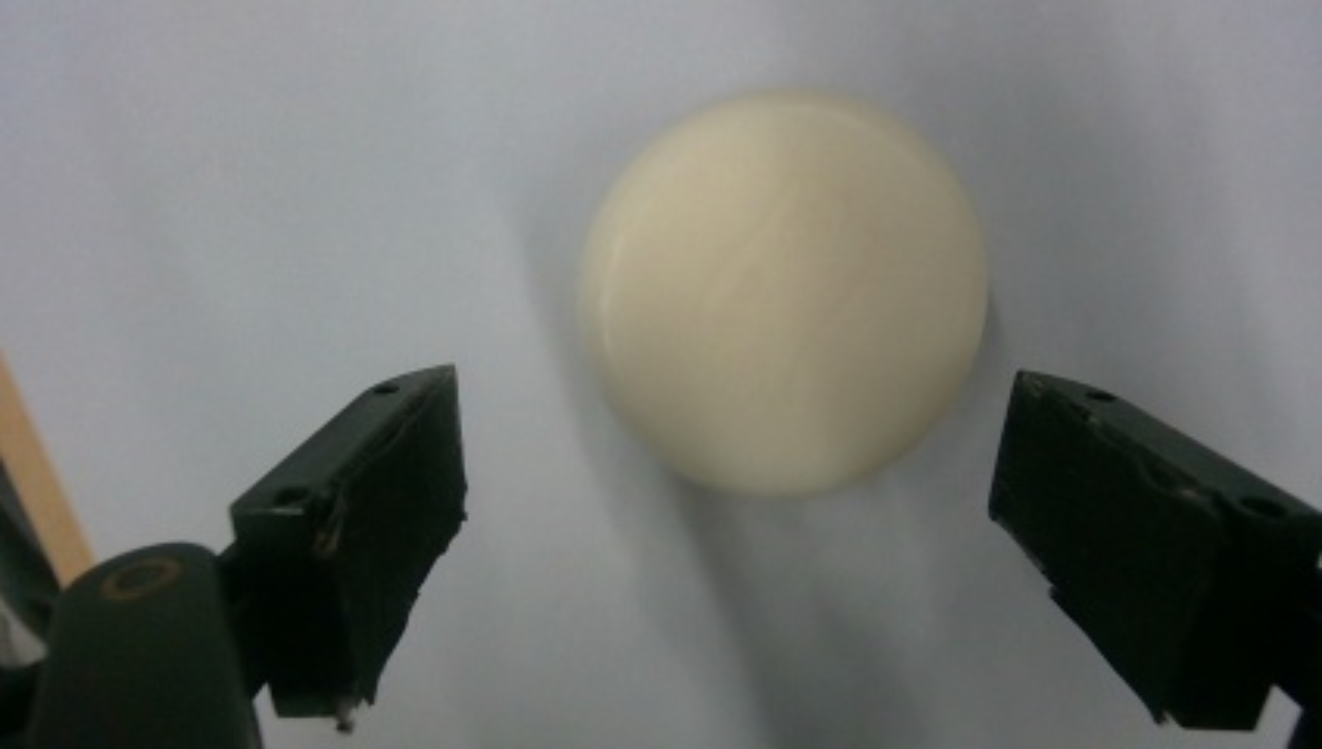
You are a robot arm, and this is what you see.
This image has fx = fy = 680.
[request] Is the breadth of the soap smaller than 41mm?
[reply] no
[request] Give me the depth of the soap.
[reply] around 103mm
